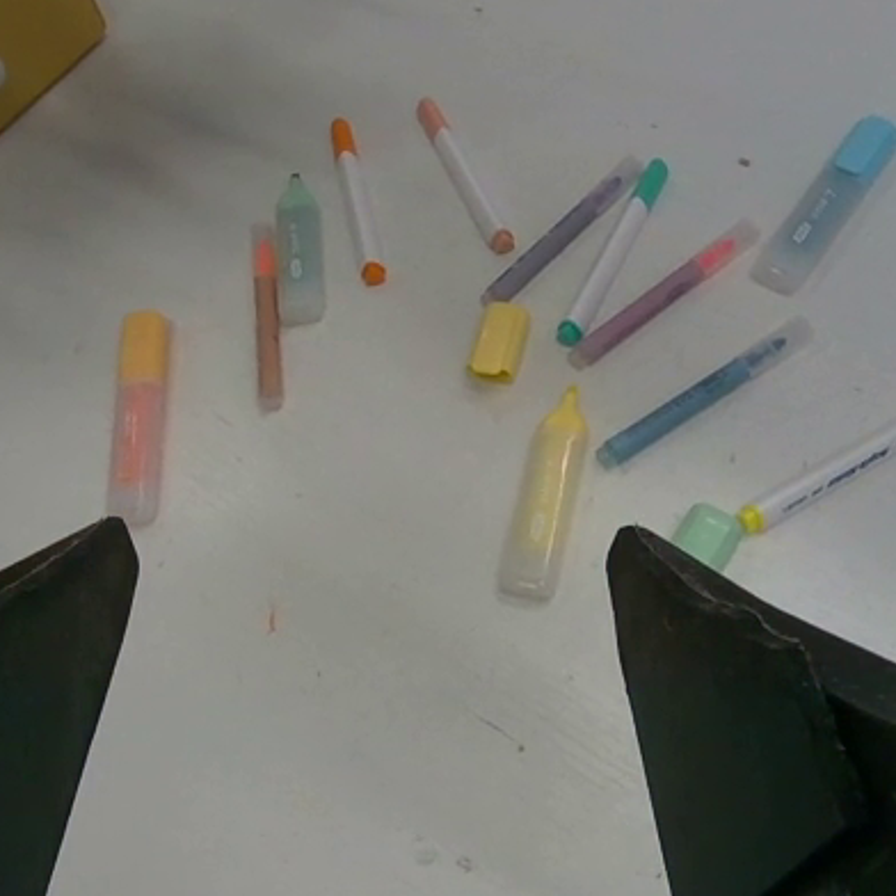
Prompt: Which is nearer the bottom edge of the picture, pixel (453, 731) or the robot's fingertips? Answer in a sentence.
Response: Pixel (453, 731) is nearer the bottom of the picture than the robot's fingertips.

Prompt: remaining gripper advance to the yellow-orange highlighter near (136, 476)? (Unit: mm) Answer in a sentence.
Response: The approach-axis offset between the TCP and the yellow-orange highlighter near (136, 476) is 182 millimetres.

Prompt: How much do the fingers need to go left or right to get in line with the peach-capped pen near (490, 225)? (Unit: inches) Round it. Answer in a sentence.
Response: The sideways correction needed to align the end effector with the peach-capped pen near (490, 225) is 2 inches to the right.

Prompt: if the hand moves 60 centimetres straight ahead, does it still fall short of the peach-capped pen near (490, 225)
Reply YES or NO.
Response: NO.

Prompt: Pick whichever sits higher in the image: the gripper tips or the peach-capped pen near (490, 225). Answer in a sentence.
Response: The peach-capped pen near (490, 225) is higher in the image.

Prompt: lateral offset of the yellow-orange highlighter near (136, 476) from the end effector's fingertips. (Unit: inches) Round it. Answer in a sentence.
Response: The lateral shift required before the jaws line up with the yellow-orange highlighter near (136, 476) is 5 inches to the left.

